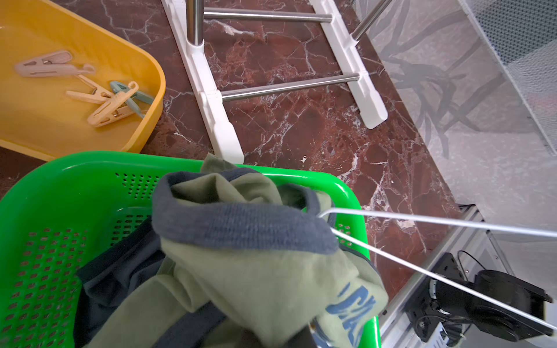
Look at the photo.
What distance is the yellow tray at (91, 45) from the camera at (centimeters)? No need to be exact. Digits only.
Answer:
26
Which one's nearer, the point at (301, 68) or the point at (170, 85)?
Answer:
point at (170, 85)
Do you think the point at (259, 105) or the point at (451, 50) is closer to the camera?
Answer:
point at (259, 105)
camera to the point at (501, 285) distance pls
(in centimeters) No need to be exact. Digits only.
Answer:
32
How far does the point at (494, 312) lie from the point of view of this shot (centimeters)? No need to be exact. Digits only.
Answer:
32
